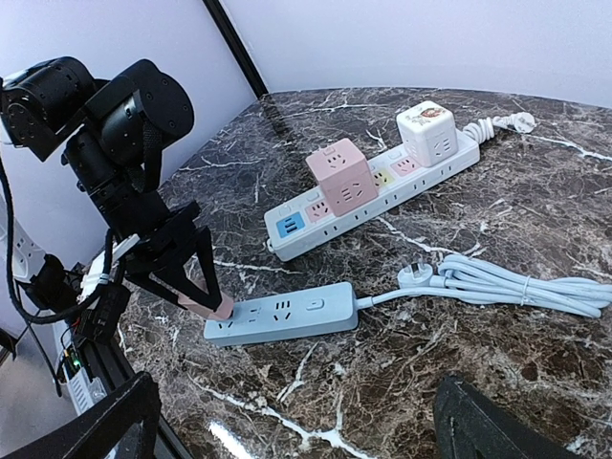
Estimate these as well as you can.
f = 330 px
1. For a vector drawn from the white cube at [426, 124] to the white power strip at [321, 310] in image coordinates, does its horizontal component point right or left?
left
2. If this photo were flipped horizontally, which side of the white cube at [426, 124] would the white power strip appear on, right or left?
right
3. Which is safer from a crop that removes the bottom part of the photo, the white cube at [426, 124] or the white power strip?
the white cube
